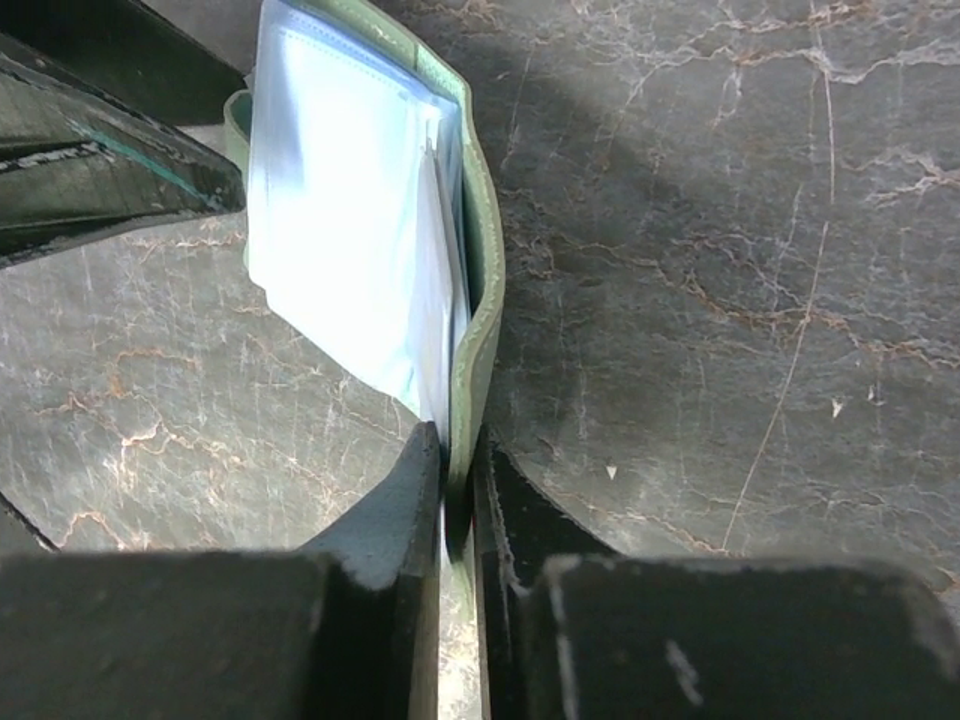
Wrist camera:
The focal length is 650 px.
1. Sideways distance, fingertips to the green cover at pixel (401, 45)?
1.4 cm left
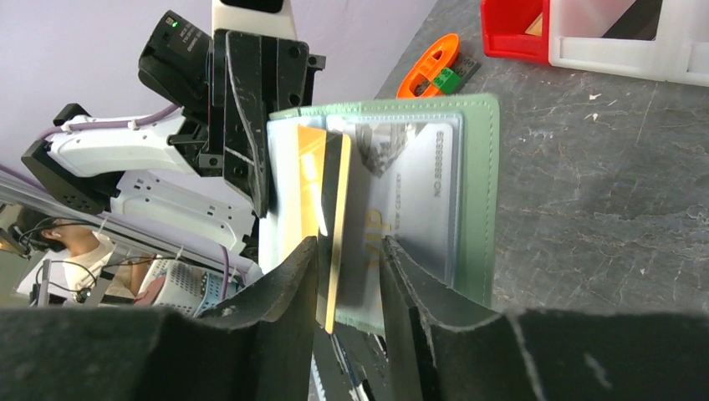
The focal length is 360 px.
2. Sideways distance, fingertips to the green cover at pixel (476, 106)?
4.6 cm right
